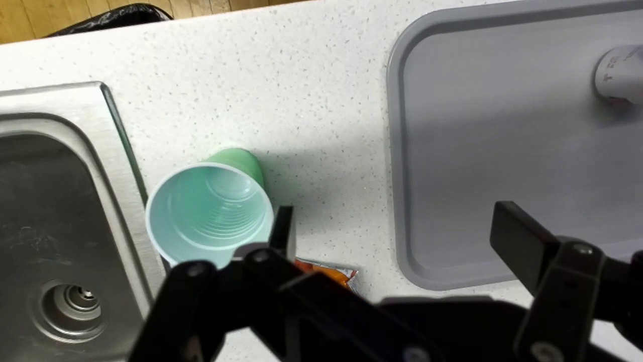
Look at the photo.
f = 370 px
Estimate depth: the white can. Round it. about 0.35 m
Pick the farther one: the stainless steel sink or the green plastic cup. the stainless steel sink
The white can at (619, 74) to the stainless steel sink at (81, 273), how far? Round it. about 0.70 m
